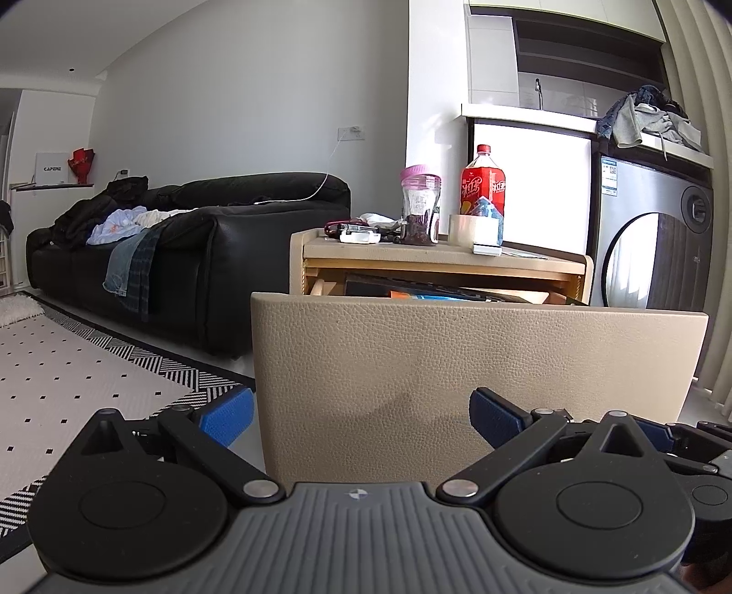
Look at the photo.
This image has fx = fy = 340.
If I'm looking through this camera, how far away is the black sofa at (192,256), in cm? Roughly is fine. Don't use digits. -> Ninety-nine centimetres.
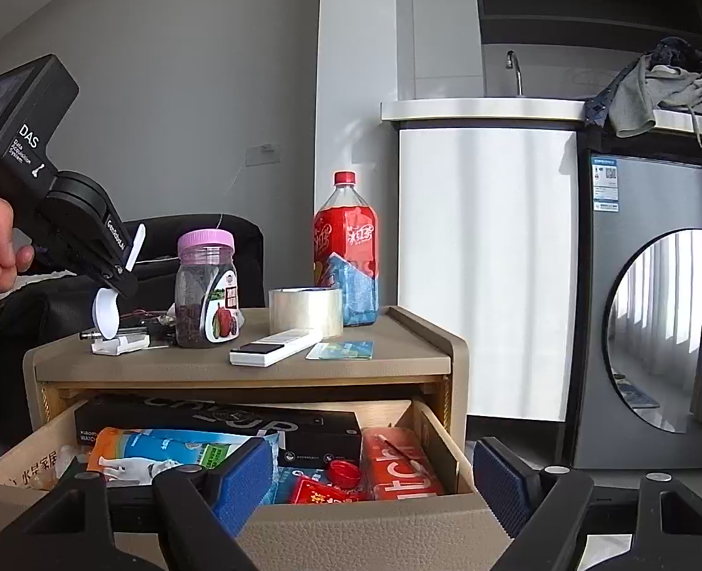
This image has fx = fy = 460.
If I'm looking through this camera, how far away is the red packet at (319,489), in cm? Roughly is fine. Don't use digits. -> Thirty-four centimetres.
